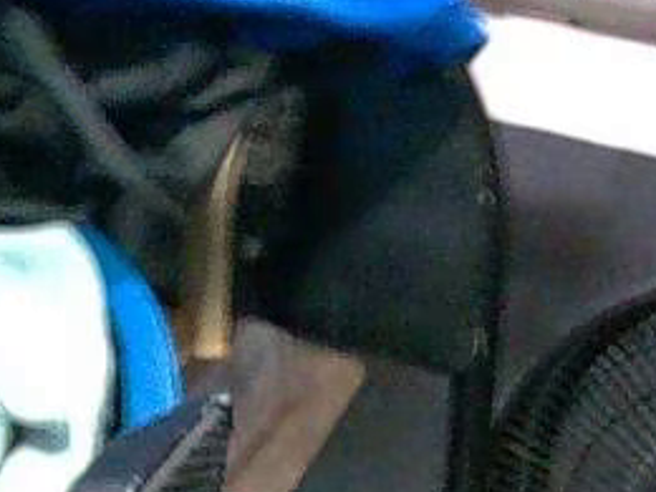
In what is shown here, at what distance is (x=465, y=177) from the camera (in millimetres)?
416

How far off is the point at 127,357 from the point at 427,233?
158 mm

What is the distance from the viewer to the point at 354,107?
1.305ft

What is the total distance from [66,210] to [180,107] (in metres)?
0.050

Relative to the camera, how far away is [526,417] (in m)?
0.514

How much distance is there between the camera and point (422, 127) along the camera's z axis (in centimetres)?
40.2

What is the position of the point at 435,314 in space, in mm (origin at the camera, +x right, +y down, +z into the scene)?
(46, 29, 428)

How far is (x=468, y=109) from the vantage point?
410mm

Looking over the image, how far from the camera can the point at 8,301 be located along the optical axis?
316 millimetres

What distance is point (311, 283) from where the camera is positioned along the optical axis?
16.95 inches

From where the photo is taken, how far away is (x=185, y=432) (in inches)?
3.90

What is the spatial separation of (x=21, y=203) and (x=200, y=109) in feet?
0.212

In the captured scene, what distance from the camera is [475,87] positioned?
0.411m

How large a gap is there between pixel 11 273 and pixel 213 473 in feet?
0.760

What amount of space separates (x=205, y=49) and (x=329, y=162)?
0.081m

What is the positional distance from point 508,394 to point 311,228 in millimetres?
158

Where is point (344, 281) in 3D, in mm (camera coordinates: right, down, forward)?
(7, 15, 425)

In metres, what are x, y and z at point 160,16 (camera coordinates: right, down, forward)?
(-0.054, -0.074, 0.341)
